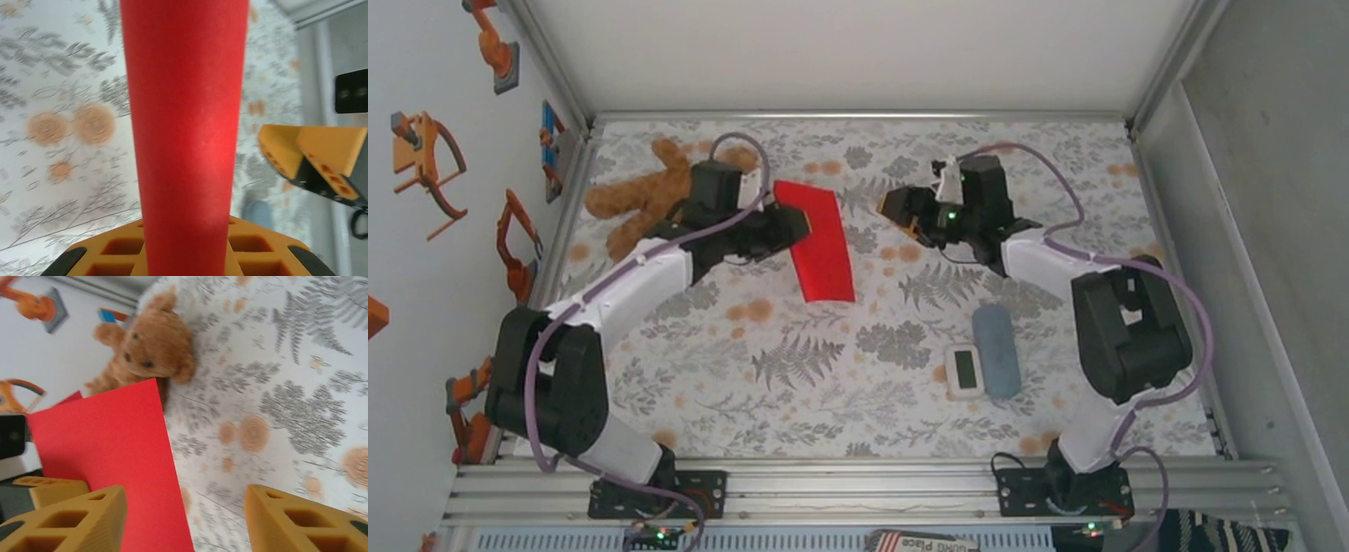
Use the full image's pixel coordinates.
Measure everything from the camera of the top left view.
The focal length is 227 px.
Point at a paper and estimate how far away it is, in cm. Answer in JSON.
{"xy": [185, 132], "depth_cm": 4.1}
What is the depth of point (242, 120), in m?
0.417
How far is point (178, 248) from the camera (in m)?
0.047
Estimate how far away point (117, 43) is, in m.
0.247
